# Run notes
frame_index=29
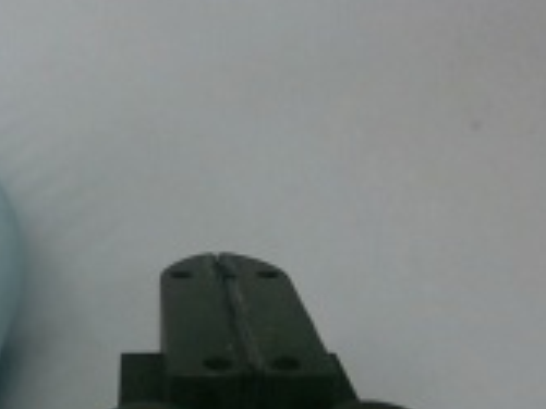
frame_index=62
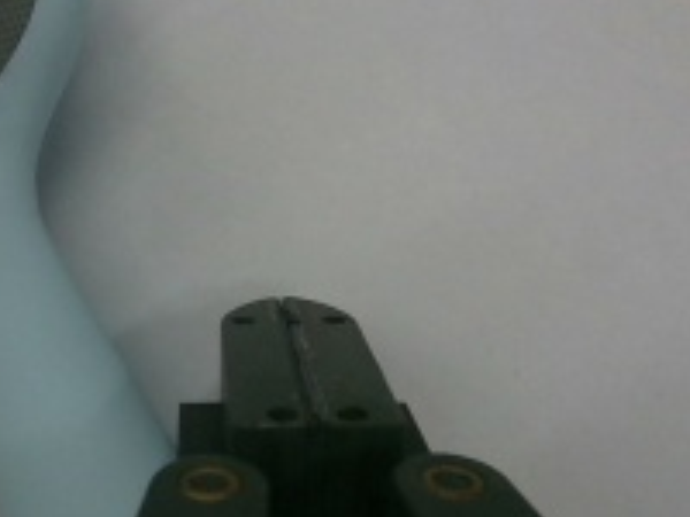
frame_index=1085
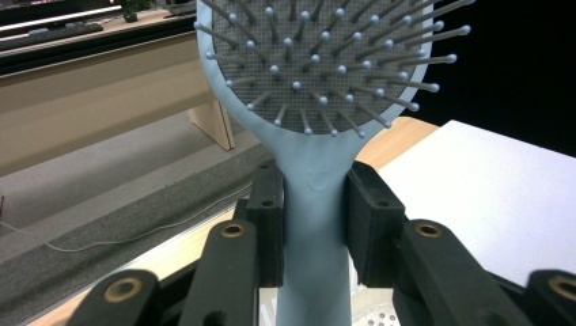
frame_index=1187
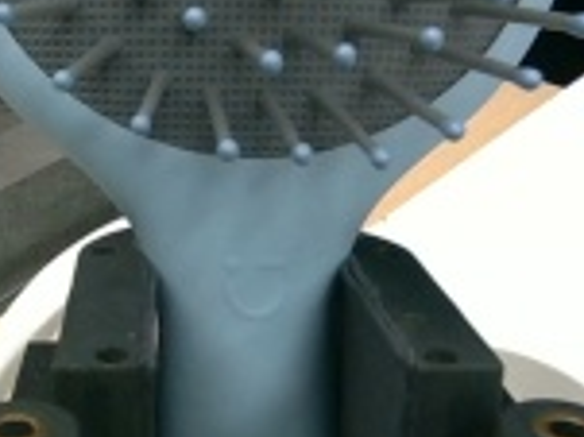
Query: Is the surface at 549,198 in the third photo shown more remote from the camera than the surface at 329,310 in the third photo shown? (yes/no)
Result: Yes
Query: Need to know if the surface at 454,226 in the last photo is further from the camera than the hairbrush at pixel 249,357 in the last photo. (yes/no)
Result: Yes
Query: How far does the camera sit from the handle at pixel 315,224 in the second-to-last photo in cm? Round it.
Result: Roughly 9 cm from the viewpoint.
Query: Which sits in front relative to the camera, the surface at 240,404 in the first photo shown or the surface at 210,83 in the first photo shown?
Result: the surface at 240,404 in the first photo shown
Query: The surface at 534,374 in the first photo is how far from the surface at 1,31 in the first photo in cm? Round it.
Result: approx 15 cm
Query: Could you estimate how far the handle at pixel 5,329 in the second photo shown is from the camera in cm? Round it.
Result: About 11 cm from the camera.
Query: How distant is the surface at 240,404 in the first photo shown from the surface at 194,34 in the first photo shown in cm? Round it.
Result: My estimate is 13 cm.
